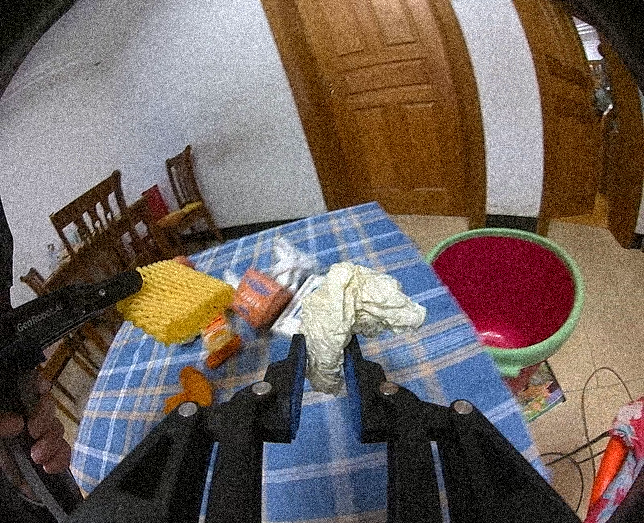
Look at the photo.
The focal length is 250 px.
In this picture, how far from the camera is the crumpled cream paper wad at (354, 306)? Its depth is about 11.0 cm.
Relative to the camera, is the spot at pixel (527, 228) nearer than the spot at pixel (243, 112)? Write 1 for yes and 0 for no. 1
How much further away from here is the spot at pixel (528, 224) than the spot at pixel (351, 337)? The gap is 91.9 cm.
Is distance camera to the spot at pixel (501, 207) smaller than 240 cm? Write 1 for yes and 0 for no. 1
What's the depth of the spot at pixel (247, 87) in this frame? I'd say 112.9 cm.
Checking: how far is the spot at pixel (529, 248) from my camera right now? 29.8 cm or so.
